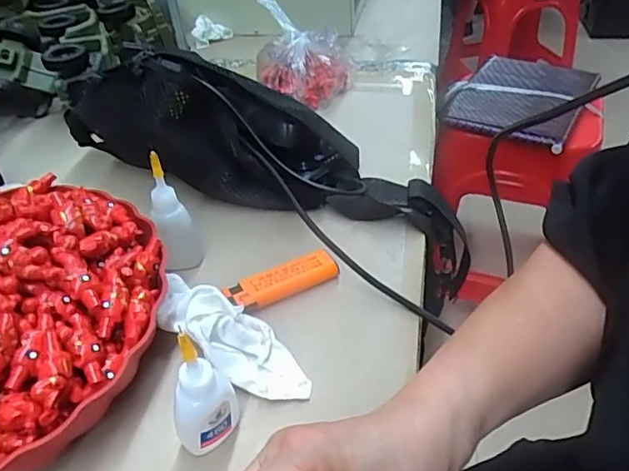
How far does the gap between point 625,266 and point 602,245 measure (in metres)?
0.030

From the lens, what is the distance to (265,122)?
44.5 cm

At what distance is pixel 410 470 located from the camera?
0.740ft

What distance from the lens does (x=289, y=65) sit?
571 mm

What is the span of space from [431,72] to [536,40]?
70.74 inches

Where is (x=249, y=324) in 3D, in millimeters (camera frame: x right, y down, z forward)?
(-40, 54, 327)

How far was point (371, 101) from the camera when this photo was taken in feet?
1.973

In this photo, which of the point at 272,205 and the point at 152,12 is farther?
the point at 152,12

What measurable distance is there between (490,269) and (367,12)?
2.753 ft

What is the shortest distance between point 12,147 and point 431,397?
0.537 meters

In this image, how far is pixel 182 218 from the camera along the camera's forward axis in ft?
1.231

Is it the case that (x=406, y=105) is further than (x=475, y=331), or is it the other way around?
(x=406, y=105)

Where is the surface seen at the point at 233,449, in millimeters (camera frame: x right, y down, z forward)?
(-44, 116, 292)

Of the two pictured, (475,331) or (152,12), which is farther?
(152,12)

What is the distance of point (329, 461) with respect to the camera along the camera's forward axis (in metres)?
0.216

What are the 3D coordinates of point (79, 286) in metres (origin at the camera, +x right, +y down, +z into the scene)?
(-0.126, 0.027, 0.288)

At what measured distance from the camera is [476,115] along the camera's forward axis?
1060mm

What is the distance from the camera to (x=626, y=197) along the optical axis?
0.282 m

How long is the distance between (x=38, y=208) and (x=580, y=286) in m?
0.326

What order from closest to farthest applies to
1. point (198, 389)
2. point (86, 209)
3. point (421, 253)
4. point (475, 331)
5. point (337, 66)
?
point (198, 389)
point (475, 331)
point (86, 209)
point (421, 253)
point (337, 66)

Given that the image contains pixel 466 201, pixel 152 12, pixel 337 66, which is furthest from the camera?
pixel 466 201

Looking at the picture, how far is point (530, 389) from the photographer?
11.20 inches

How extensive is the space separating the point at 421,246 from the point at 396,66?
355mm
